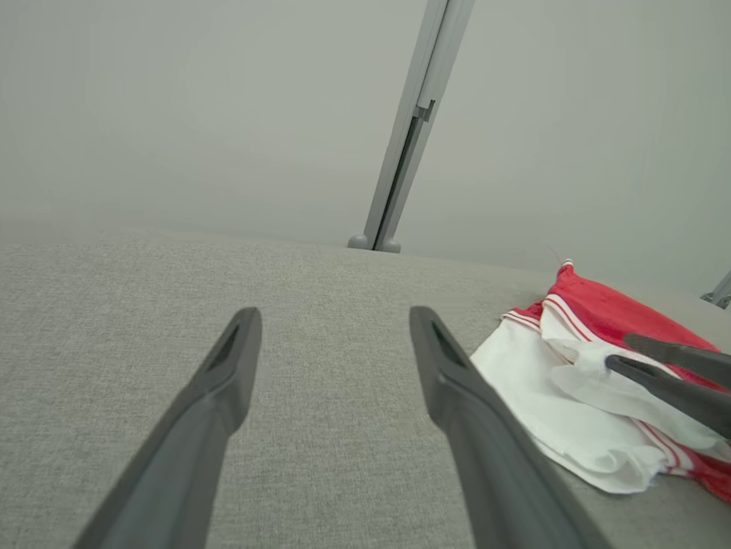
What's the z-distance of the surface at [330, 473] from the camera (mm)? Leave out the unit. 171
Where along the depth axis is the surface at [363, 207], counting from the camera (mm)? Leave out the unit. 706
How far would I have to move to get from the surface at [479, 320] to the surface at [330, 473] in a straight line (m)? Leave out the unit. 0.199
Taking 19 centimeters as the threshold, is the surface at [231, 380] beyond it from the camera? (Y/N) N
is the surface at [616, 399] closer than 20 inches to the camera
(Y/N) Y
